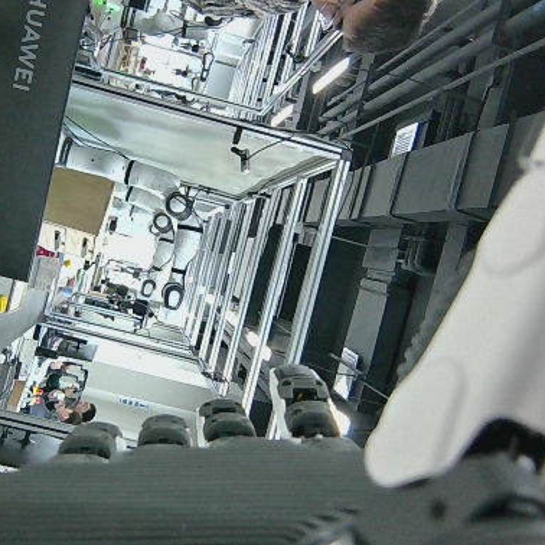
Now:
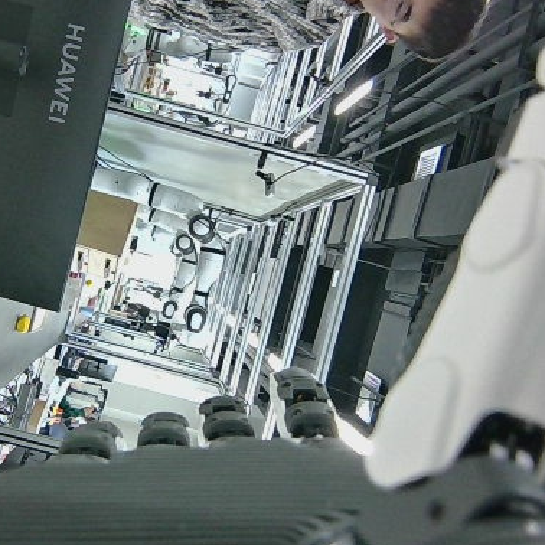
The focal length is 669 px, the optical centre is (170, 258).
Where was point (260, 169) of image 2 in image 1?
[235, 145]
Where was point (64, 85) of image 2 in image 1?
[28, 52]
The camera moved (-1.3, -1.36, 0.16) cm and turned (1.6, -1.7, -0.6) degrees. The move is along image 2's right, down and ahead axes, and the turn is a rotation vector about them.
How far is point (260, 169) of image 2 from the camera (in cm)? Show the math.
In image 1: (235, 145)
Lens distortion: small
Without the rotation = (235, 145) rotated by (-1.6, 1.7, 0.6) degrees = (256, 165)
Disparity in x = 256 − 260 = -4 px, too small to triangulate
Estimated depth ≈ 229.9 cm
